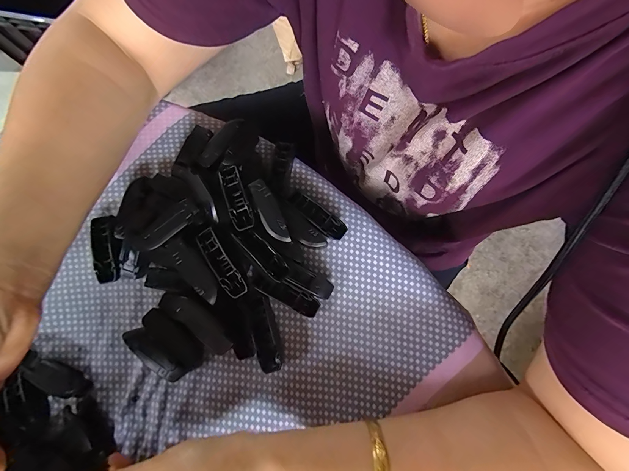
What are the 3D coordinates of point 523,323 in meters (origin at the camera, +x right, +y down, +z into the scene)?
(0.701, 0.296, 1.012)

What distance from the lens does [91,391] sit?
0.237m

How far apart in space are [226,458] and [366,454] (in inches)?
3.15

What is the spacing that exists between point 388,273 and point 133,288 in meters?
0.212

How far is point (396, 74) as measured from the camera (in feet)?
0.755

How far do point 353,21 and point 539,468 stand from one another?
0.946ft

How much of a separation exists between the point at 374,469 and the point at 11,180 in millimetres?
266

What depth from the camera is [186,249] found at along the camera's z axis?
0.223 metres

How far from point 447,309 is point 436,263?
10.34 inches

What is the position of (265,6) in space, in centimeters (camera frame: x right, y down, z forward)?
(-3.6, -17.0, 22.4)

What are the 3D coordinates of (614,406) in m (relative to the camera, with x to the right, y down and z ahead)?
(0.156, 0.089, 0.157)

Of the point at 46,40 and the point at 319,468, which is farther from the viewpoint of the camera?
the point at 46,40

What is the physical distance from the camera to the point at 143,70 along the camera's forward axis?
0.246 metres

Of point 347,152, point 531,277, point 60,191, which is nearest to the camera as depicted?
point 60,191

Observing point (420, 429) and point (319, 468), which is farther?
point (420, 429)

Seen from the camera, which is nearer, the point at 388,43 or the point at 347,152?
the point at 388,43

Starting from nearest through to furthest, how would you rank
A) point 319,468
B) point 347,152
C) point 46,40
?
point 319,468 < point 46,40 < point 347,152

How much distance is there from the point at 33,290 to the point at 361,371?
8.70 inches

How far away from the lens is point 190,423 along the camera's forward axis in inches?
9.07

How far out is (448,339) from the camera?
0.778 feet

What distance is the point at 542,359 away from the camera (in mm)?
218

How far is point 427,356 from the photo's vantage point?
0.770ft

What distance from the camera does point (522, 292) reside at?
39.51 inches
